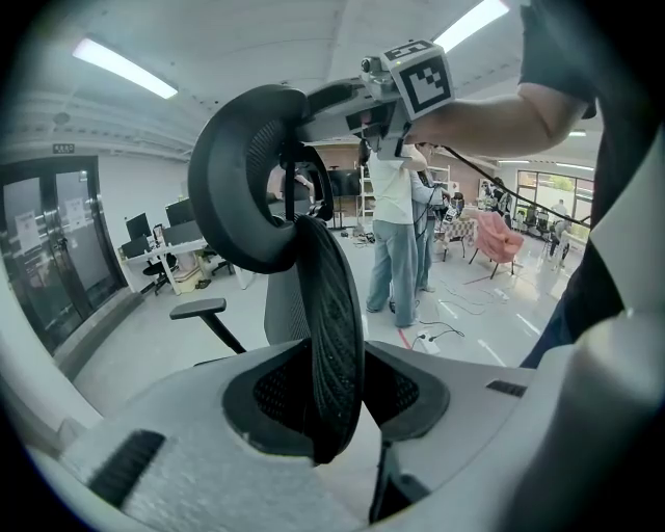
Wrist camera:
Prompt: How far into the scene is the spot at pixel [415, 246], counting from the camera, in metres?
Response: ~1.04 m

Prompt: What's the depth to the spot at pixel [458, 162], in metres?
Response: ~3.83 m

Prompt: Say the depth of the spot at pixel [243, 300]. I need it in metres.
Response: ~1.75 m

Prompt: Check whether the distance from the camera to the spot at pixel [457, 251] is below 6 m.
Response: yep

